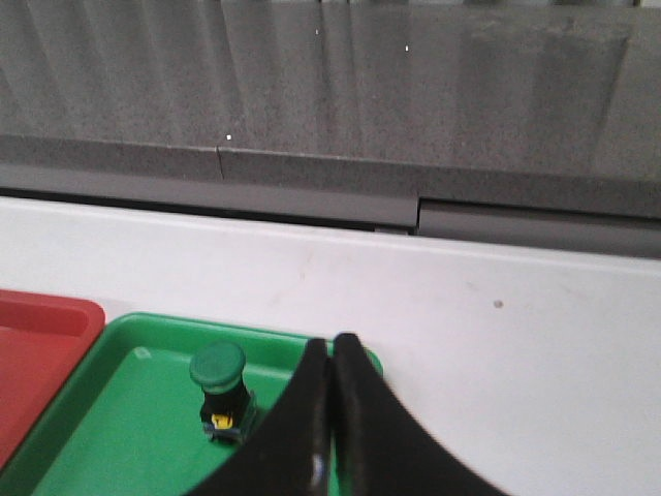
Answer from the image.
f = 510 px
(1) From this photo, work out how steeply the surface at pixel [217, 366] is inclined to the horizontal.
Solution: 2°
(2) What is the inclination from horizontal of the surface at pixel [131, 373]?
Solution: 1°
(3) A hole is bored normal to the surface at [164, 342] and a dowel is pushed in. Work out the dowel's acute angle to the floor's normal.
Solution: 65°
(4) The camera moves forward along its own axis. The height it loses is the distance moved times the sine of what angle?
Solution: 39°
